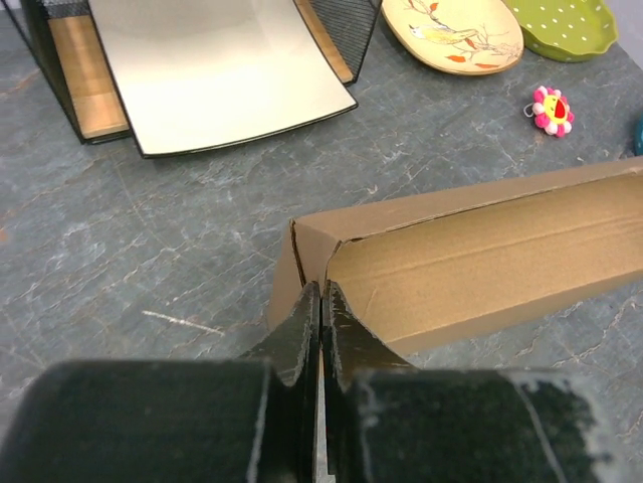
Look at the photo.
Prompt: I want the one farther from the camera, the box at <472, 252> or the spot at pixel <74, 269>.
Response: The spot at pixel <74, 269>.

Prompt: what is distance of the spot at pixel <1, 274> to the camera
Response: 30.8 cm.

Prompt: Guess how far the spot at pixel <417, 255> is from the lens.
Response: 21.1 cm.

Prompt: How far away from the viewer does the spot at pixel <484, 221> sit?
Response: 22.7 cm.

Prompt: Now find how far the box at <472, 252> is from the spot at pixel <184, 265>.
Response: 23.7 cm.

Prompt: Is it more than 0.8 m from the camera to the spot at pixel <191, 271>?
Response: No.

